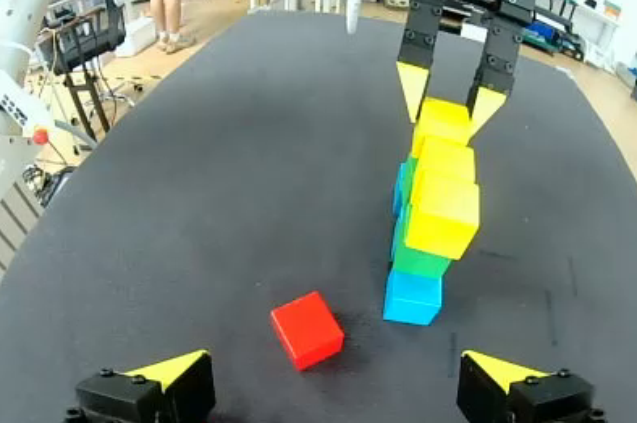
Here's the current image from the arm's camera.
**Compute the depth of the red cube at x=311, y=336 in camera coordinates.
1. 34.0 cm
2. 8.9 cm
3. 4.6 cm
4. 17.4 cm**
4.

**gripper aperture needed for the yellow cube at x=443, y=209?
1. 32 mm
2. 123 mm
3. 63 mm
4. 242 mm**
1.

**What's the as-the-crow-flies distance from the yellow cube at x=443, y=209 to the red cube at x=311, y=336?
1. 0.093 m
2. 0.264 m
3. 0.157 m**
1.

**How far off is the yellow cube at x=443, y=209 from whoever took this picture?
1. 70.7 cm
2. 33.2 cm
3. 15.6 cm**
3.

